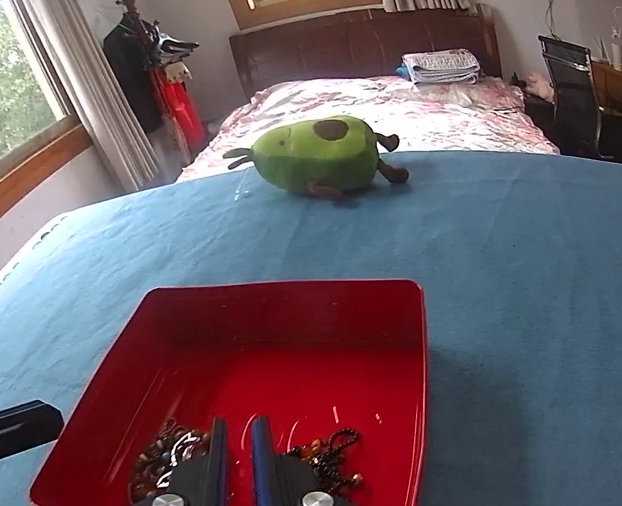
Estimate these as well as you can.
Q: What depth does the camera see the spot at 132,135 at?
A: 191.8 cm, roughly.
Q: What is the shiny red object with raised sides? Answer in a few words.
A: A red tray
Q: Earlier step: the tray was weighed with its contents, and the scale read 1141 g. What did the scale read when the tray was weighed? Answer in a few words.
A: 1141 g
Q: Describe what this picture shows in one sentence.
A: A gripper reaches into a red tray holding beaded jewelry on a blue cloth, with a green plush toy behind it and a bed in the background.
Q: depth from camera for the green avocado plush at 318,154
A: Close to 51.2 cm.
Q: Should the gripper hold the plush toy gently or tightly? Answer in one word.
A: Gently
